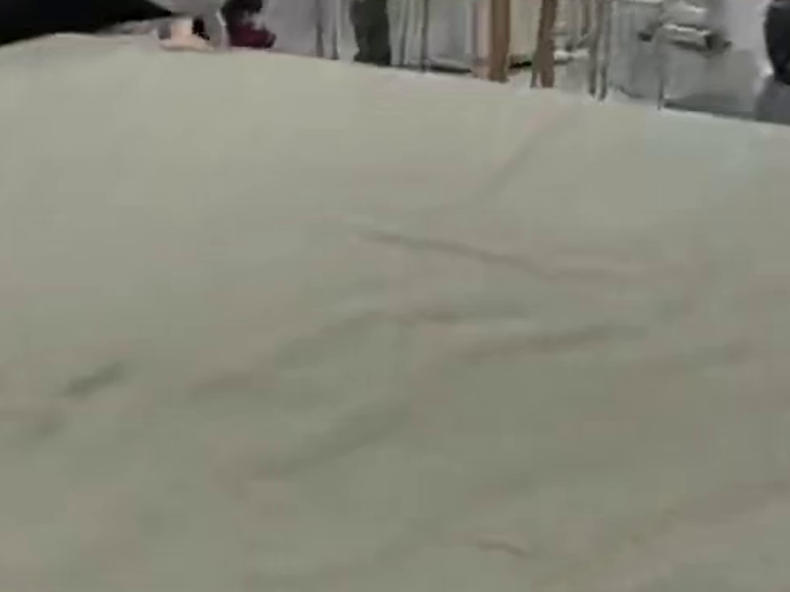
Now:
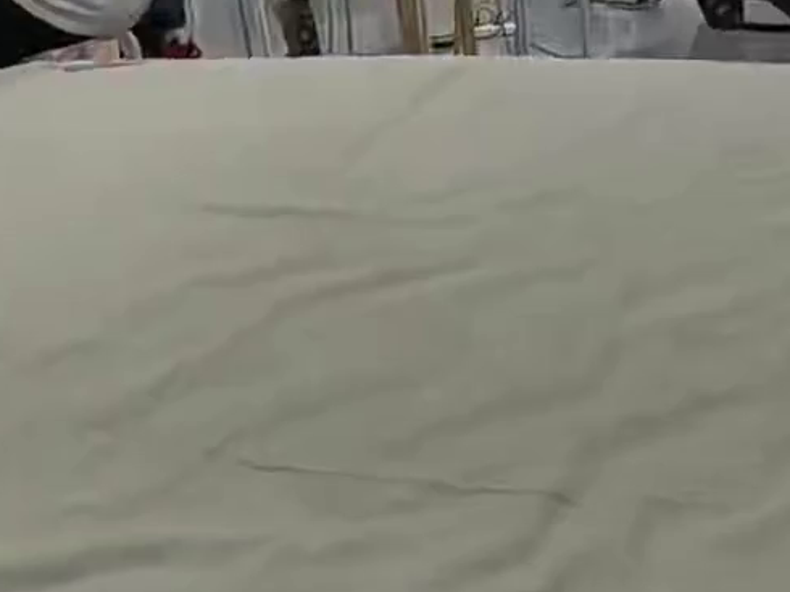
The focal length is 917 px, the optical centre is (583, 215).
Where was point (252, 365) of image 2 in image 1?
[431, 419]
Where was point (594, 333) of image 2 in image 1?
[783, 423]
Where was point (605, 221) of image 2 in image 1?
[767, 299]
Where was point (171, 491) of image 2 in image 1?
[367, 559]
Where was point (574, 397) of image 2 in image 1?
[778, 493]
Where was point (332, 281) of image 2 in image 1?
[500, 332]
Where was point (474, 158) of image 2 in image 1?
[619, 211]
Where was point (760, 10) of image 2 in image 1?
out of view
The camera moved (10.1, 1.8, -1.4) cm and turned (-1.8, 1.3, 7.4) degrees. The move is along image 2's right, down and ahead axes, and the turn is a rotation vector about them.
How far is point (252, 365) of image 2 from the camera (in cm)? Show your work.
Match in image 1: (431, 419)
Lens distortion: too large to triangulate
Estimated depth ≈ 45.3 cm
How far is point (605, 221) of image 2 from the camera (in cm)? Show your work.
Match in image 1: (767, 299)
Lens distortion: small
With the camera's turn undone = (767, 299) rotated by (1.8, -1.3, -7.4) degrees = (753, 247)
Shift in x = 753 − 605 = 148 px
Pixels from centre = 753 − 583 = 170 px
Depth = (focal length × move right − pixels from centre × move ahead) ÷ shift = (917 × 10.1 − 170 × (-1.4)) ÷ 148 = (9261.7 − (-238)) ÷ 148 = 9499.7 ÷ 148 = 64.2 cm
